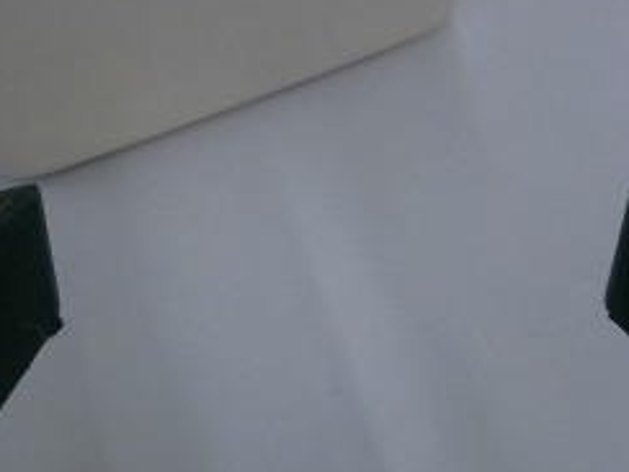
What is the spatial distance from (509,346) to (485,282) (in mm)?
27

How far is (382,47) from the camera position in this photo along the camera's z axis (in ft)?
0.86

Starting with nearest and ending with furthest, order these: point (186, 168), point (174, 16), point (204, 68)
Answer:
point (174, 16)
point (204, 68)
point (186, 168)

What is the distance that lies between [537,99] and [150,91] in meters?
0.18

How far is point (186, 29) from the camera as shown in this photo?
0.615 feet

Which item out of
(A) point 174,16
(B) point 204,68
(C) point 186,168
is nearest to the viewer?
(A) point 174,16

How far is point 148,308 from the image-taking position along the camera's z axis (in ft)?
0.74

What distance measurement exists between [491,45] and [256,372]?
194 mm

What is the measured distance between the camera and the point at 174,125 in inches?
9.42

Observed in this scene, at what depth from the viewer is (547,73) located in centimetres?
27.4

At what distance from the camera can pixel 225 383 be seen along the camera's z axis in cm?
21.7

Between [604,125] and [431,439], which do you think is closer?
[431,439]

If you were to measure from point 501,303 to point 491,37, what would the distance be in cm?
13.5

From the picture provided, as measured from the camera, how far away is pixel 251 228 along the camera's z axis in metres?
0.24

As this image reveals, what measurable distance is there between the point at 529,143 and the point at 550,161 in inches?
0.48

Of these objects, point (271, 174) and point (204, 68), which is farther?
point (271, 174)

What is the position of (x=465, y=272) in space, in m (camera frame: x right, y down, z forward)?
(0.063, 0.015, 0.238)

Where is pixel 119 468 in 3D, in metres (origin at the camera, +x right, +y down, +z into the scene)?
(-0.072, 0.085, 0.205)

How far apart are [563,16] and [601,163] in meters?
0.08

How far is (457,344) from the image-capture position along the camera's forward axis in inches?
8.94

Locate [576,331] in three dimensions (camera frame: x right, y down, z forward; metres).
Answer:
(0.105, 0.038, 0.232)

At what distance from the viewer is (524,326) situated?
0.23 m

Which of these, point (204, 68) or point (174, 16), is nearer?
point (174, 16)
